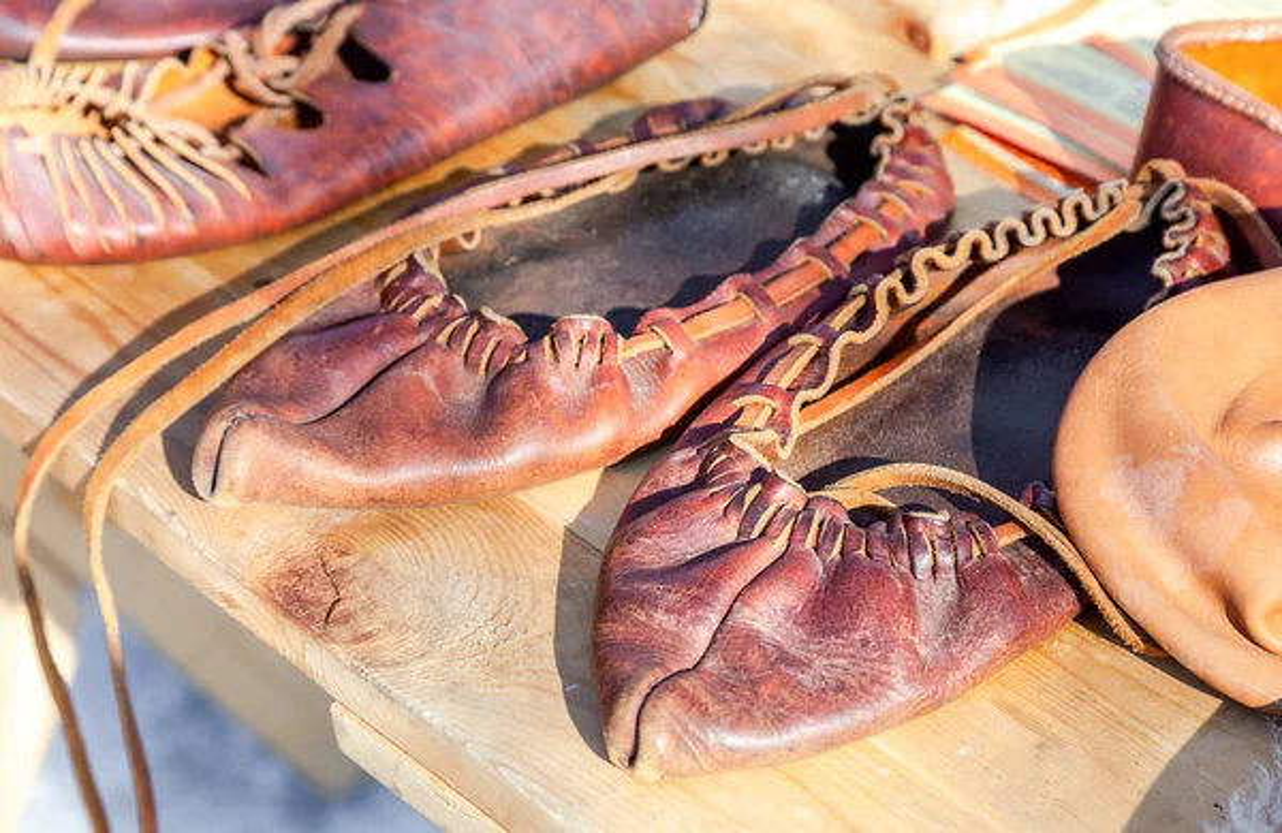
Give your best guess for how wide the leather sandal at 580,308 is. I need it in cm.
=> 8.2
